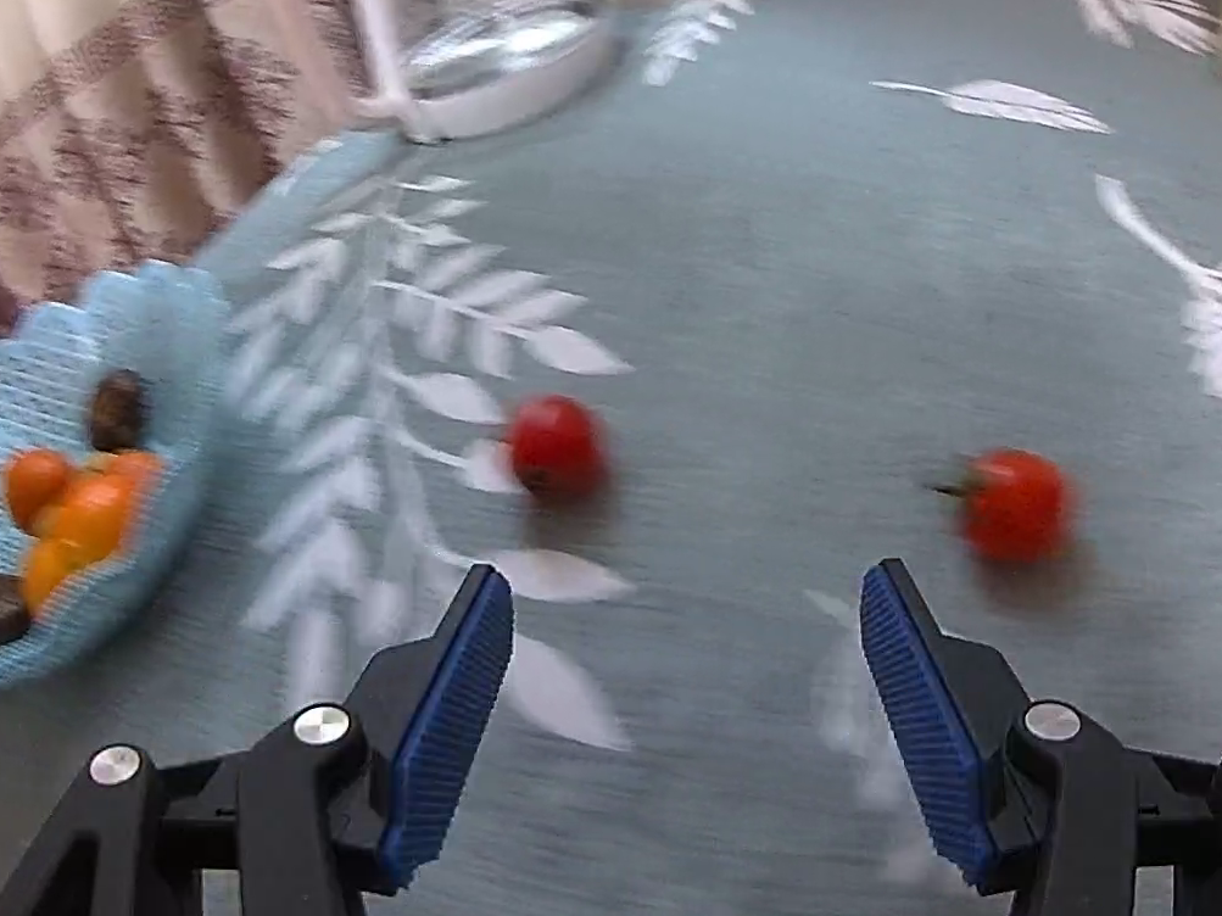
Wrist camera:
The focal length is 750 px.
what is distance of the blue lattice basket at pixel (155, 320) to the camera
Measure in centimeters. 27.8 cm
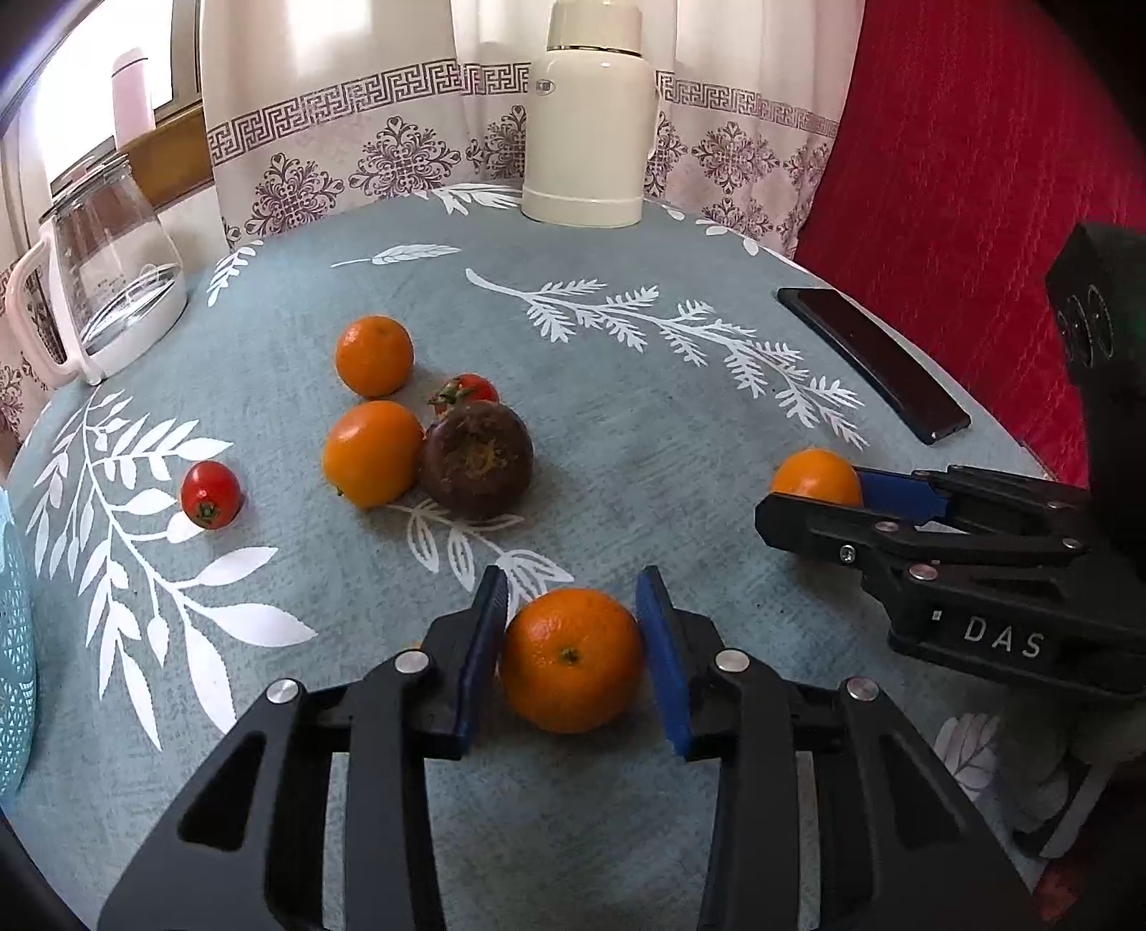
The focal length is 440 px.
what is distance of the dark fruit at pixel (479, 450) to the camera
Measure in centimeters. 15.1 cm
